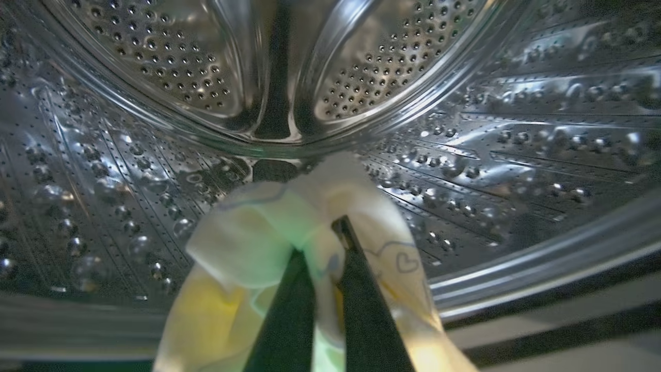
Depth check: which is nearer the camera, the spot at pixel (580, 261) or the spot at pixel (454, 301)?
the spot at pixel (580, 261)
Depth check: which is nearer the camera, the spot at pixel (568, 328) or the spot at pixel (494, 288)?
the spot at pixel (568, 328)
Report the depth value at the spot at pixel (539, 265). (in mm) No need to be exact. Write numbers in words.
one hundred forty-six millimetres
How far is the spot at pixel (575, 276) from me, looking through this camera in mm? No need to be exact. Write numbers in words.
one hundred thirty-two millimetres
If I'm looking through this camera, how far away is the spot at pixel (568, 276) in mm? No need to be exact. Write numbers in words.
one hundred thirty-five millimetres
